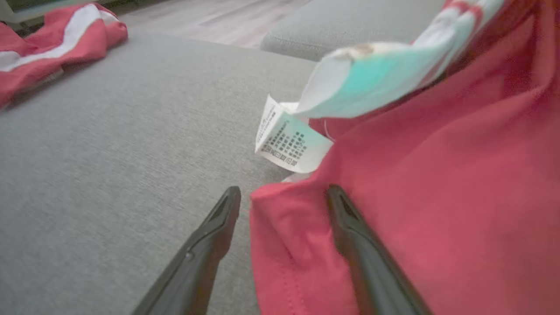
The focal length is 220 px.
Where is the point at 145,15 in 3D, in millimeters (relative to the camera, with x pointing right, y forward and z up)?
(-1101, 1700, 1306)

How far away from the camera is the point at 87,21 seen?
0.275m

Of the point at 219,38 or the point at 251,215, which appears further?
the point at 219,38

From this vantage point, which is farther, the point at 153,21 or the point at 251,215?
the point at 153,21

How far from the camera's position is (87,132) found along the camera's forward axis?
0.169m

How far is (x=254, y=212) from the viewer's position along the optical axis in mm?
100

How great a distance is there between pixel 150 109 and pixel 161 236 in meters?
0.128

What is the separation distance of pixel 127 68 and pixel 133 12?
2.225 m

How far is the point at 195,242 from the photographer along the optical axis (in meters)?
0.075

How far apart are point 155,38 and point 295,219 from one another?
0.389 m

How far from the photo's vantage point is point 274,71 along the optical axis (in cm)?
24.2

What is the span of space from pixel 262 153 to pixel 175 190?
0.063 metres

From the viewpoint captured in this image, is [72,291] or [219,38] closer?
[72,291]

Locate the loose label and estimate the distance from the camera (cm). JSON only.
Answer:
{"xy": [290, 146], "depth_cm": 10.8}

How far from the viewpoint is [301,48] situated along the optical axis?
1.424ft

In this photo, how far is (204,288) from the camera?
6.9 centimetres

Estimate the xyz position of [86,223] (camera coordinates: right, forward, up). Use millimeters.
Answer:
(-110, 119, -28)

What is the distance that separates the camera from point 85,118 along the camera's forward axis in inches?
7.13
